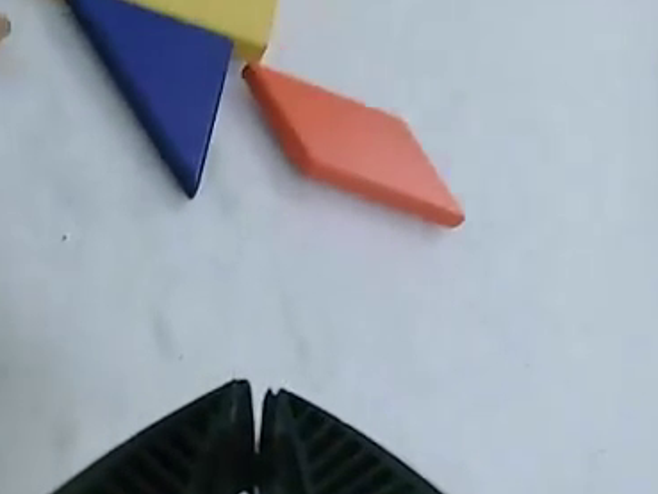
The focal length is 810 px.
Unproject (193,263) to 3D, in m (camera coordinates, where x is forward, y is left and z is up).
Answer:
(0.206, 0.035, -0.004)

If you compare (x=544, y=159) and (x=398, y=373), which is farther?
(x=544, y=159)

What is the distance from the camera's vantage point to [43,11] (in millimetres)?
216

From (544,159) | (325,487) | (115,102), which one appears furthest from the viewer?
(544,159)

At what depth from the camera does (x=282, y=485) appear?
0.111m

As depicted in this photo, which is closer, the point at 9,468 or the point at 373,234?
the point at 9,468

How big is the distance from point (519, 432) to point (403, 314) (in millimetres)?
45

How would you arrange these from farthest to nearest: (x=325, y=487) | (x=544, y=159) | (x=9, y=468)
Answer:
(x=544, y=159)
(x=9, y=468)
(x=325, y=487)

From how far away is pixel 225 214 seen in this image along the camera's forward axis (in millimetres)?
215

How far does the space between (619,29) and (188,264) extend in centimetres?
18.9

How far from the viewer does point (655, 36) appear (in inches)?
12.13

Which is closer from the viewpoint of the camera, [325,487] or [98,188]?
[325,487]

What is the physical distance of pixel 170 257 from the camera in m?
0.204

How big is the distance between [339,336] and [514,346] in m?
0.054

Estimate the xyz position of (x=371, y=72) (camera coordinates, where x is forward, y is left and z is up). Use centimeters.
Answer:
(25.1, -1.3, 5.3)

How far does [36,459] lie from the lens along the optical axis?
17.5 cm

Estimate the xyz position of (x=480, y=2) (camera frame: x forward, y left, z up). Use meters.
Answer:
(0.280, -0.051, 0.082)

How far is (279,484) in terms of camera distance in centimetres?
11.3

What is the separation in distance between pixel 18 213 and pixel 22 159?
1.5 cm

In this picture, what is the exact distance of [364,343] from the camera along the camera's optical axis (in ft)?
0.713

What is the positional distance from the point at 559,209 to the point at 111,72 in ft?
0.467

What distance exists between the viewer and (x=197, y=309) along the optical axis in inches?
7.95

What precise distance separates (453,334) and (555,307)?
0.037 meters
